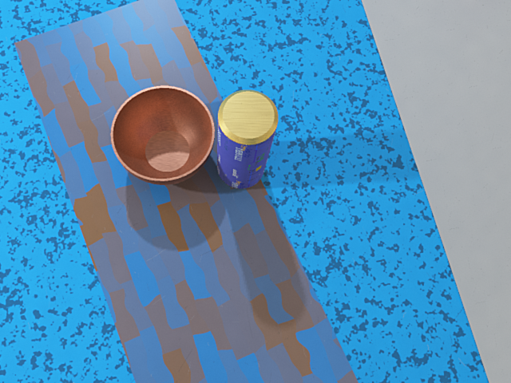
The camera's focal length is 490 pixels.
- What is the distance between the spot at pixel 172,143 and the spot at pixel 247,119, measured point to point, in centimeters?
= 15.5
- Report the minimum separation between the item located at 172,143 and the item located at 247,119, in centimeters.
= 0.5
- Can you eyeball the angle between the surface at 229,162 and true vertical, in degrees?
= 0
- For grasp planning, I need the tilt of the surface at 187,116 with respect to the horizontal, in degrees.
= 56
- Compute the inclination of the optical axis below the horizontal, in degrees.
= 72
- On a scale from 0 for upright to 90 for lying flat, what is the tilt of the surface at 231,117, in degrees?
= 90
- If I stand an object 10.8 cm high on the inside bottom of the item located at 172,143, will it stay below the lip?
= no
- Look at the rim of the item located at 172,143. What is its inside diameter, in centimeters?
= 10.2
